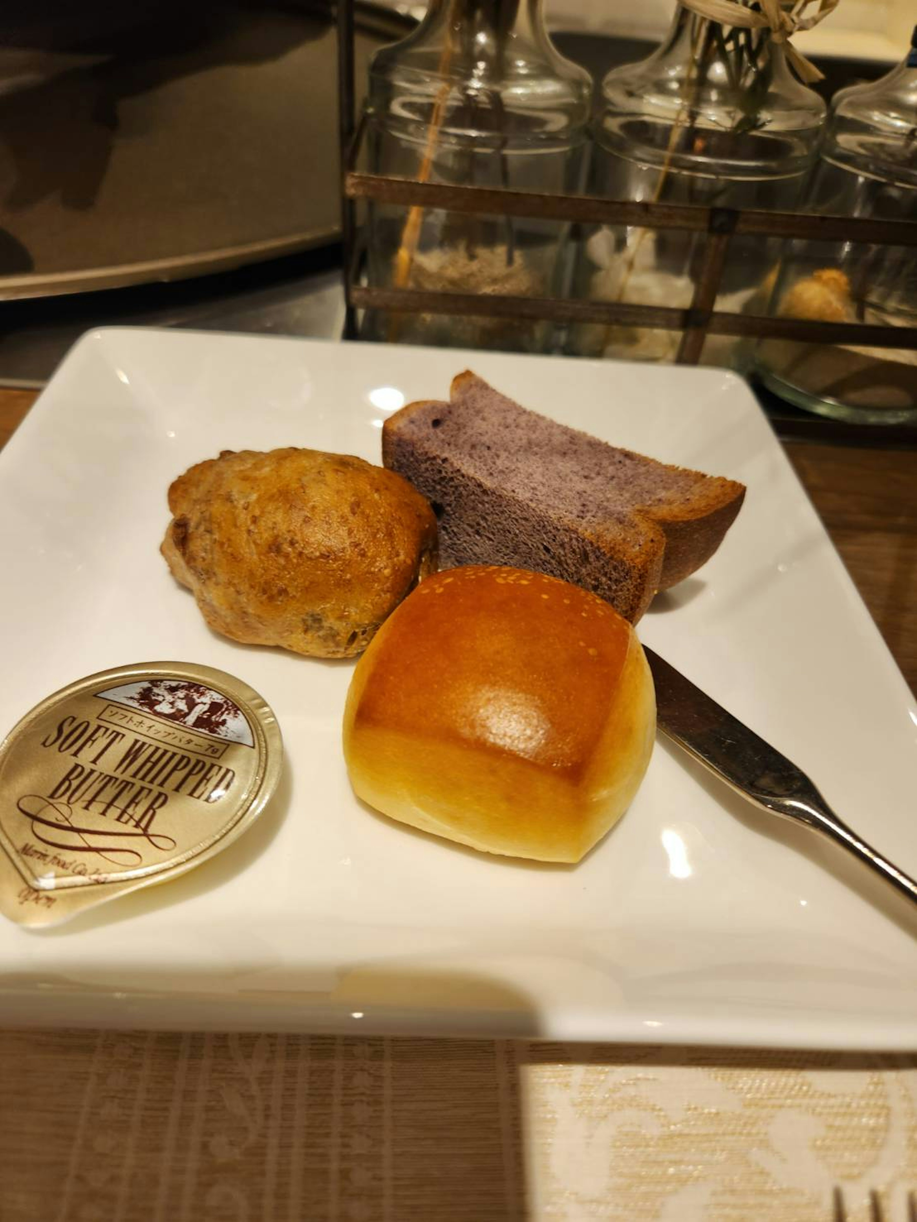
The breadth of the golden brown dinner roll near (x=503, y=712) is about 0.056 metres.
Between the golden brown dinner roll near (x=503, y=712) and the purple bread slice, the one more in the foreground is the golden brown dinner roll.
The object referred to as the purple bread slice is roughly 0.083 metres long.
